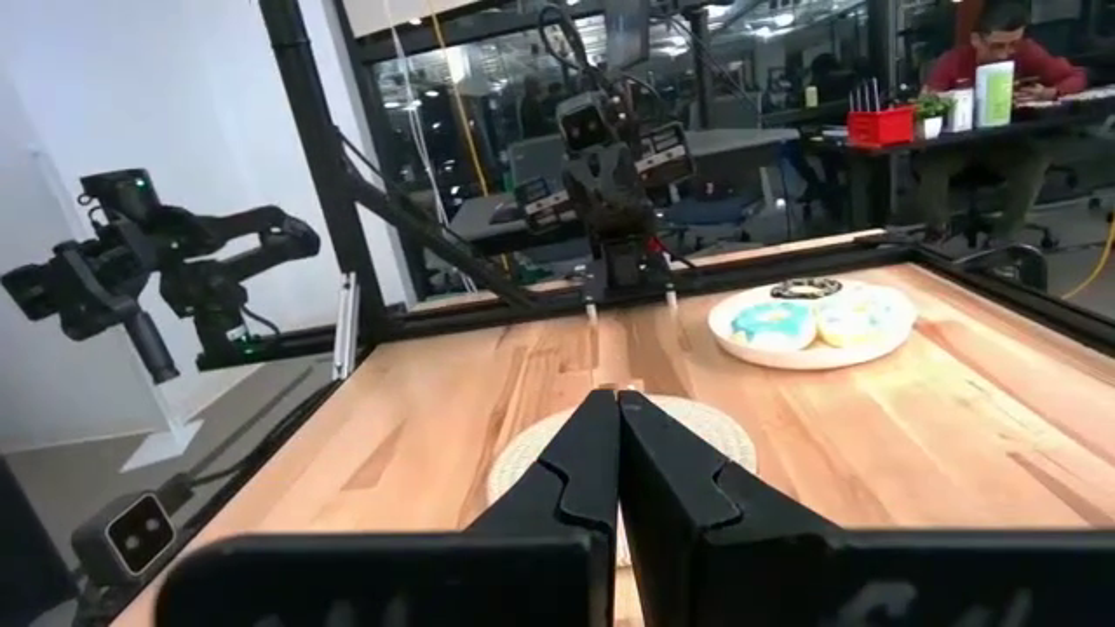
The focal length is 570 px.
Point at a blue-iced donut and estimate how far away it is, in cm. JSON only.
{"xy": [772, 324], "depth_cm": 53.7}
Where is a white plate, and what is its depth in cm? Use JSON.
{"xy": [823, 357], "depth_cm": 49.7}
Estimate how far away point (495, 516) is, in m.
0.061
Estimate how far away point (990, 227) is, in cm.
272.4
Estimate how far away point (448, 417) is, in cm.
55.2
